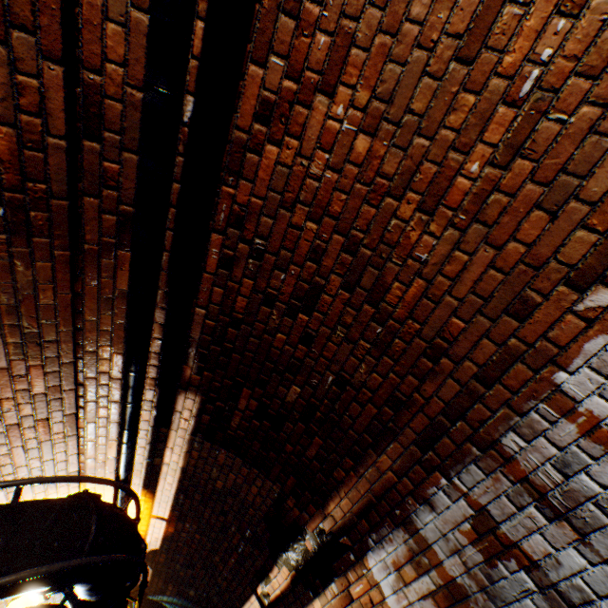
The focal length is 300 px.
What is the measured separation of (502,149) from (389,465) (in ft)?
6.54

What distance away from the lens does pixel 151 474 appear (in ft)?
11.6

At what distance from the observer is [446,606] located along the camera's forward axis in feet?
6.15

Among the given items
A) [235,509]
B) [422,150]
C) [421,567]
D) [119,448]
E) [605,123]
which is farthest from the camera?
[235,509]

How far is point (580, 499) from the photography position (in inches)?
53.3

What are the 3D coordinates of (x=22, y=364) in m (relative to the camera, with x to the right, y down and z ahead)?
(-1.97, 0.42, 2.12)

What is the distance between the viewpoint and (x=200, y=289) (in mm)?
2234

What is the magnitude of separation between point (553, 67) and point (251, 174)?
1.46 metres

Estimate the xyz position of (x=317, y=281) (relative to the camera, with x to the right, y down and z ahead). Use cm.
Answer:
(9, -15, 204)

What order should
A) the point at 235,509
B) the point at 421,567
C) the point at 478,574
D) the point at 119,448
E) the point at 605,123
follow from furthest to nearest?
the point at 235,509
the point at 119,448
the point at 421,567
the point at 478,574
the point at 605,123

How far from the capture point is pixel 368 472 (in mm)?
2266

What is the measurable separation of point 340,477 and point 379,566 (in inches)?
25.5

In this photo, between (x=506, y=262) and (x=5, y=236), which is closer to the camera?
(x=506, y=262)

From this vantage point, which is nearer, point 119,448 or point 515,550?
point 515,550

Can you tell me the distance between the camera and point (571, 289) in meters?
1.33

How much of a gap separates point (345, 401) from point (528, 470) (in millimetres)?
1111

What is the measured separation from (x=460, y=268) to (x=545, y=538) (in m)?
1.36

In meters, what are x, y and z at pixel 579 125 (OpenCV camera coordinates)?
(1.12, -0.72, 1.23)

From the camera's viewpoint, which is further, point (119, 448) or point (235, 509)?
point (235, 509)

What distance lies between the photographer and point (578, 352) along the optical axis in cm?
133

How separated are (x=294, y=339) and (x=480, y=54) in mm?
1863

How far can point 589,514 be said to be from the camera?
52.5 inches

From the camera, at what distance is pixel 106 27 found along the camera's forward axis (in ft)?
4.61
